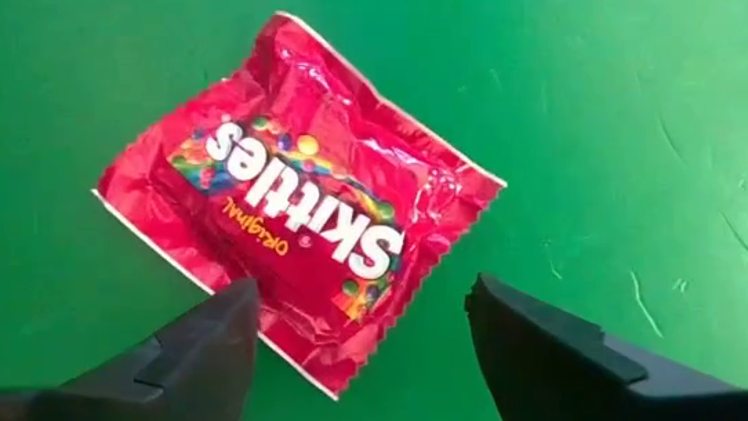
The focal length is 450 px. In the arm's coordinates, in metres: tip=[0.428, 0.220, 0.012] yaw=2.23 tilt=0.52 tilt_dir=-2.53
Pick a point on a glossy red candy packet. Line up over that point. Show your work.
Glossy red candy packet: pixel (286, 185)
Going straight down, the gripper lands at: (368, 293)
Error right in the image: about -0.021 m
Error up in the image: about 0.027 m
Image right, in the arm's axes = (cos(yaw), sin(yaw)) = (cos(2.23), sin(2.23)) = (-0.612, 0.790)
Image up, in the arm's axes = (-sin(yaw), cos(yaw)) = (-0.790, -0.612)
Move = error right * image right + error up * image up = -0.021 * (-0.612, 0.790) + 0.027 * (-0.790, -0.612) = (-0.008, -0.033) m
Target = tip + move = (0.428, 0.220) + (-0.008, -0.033) = (0.420, 0.187) m
Length of the move = sqrt((-0.008)^2 + (-0.033)^2) = 0.034 m
Already lined up (within 0.02 m)? 0.034 >= 0.02, so no
